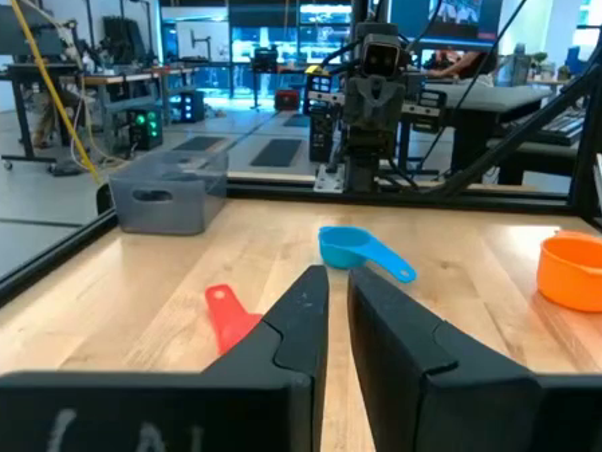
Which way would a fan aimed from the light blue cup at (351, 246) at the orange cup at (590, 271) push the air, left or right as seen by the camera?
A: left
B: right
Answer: B
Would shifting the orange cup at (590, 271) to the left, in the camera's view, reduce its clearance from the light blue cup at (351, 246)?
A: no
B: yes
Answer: B
